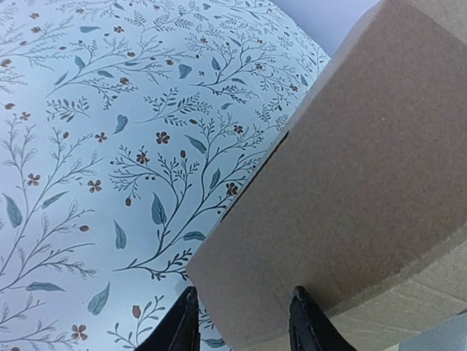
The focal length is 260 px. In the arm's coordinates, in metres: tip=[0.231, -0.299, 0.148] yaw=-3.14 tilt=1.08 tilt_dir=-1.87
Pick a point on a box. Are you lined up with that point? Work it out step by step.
Box: pixel (366, 209)
Where the gripper would land if it went straight down: (163, 303)
Offset right in the image ≈ 0.016 m
Offset up in the image ≈ 0.023 m
Image right, in the arm's axes = (cos(yaw), sin(yaw)) = (cos(-3.14), sin(-3.14)) = (-1.000, -0.002)
Image up, in the arm's axes = (-sin(yaw), cos(yaw)) = (0.002, -1.000)
Move = offset right × image right + offset up × image up = 0.016 × (-1.000, -0.002) + 0.023 × (0.002, -1.000) = (-0.016, -0.023) m
Target = tip + move = (0.231, -0.299) + (-0.016, -0.023) = (0.215, -0.322) m
Length of the move = √((-0.016)² + (-0.023)²) = 0.028 m
Lined up (within 0.02 m)? 0.028 ≥ 0.02, so no
